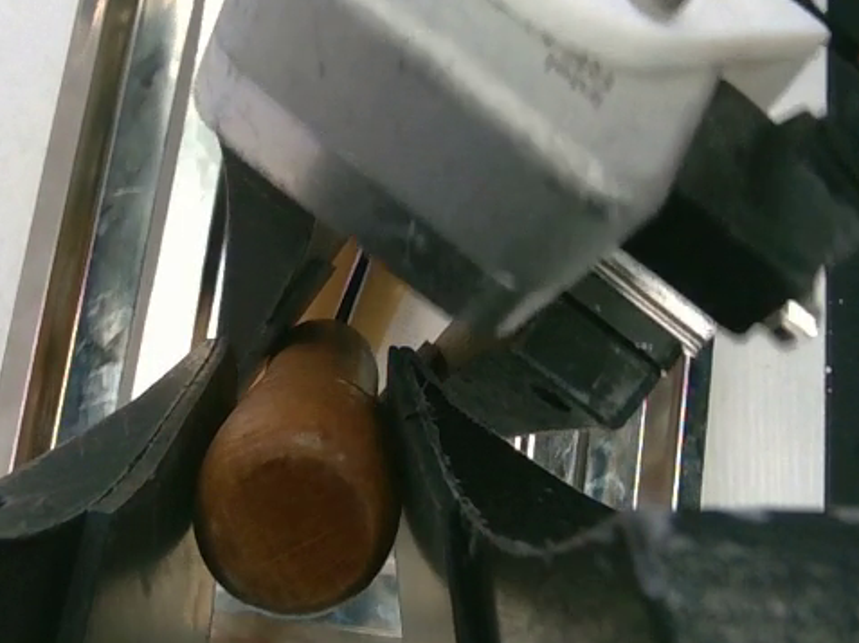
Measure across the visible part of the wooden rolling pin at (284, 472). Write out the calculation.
True span ≈ 2.6 cm
Edges: (197, 488), (387, 455)
Span in the image = √((387 - 197)² + (488 - 455)²) = 193 px
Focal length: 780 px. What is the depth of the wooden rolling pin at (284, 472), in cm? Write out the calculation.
Depth = focal length · true span / span in the image = 780 · 2.6 / 193 = 10.5 cm
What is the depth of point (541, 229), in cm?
6.3
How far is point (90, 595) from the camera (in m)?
0.068
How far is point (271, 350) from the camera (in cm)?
16.9
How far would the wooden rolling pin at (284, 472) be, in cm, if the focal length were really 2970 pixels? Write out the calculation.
Depth = focal length · true span / span in the image = 2970 · 2.6 / 193 = 40.0 cm
